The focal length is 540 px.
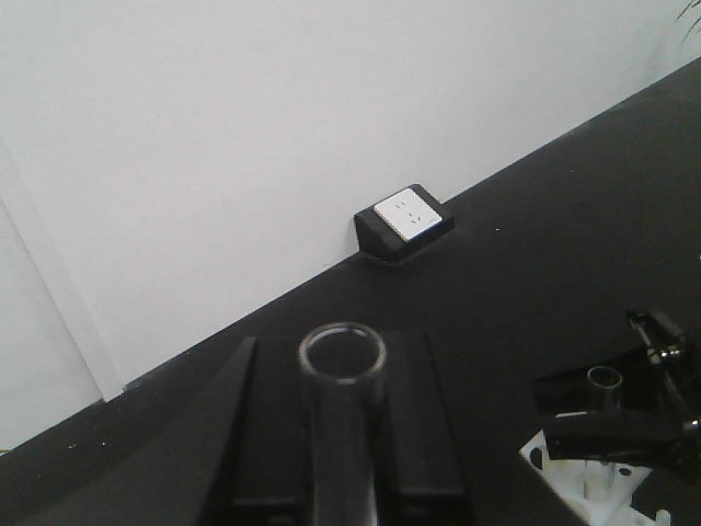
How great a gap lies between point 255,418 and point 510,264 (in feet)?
2.438

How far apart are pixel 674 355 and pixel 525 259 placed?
453mm

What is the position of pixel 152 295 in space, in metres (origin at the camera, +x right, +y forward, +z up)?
(-0.242, 0.701, -0.070)

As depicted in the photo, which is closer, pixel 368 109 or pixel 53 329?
pixel 53 329

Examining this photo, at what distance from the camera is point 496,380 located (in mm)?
591

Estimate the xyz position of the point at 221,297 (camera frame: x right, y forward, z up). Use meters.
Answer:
(-0.167, 0.767, -0.080)

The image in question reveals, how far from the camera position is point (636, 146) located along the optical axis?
1071 millimetres

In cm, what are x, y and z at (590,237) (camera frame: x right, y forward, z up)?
(37.6, 81.1, 0.6)

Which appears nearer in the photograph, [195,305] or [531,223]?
[195,305]

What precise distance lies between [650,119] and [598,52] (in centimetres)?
19.0

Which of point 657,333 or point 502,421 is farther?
point 502,421

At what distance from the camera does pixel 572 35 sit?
1.141 metres

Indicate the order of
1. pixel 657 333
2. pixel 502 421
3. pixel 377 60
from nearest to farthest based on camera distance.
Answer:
pixel 657 333
pixel 502 421
pixel 377 60

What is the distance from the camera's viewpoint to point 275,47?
28.50 inches

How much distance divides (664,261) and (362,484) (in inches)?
30.19

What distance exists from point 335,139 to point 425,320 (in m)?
0.308

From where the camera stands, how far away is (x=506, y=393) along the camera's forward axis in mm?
572

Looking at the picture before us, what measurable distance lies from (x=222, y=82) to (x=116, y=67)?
0.130 m

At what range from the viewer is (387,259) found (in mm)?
858

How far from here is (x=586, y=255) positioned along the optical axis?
769 millimetres

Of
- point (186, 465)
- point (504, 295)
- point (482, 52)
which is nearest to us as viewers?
point (186, 465)

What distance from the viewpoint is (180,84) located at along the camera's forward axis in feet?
2.157

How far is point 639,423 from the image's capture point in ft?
1.064
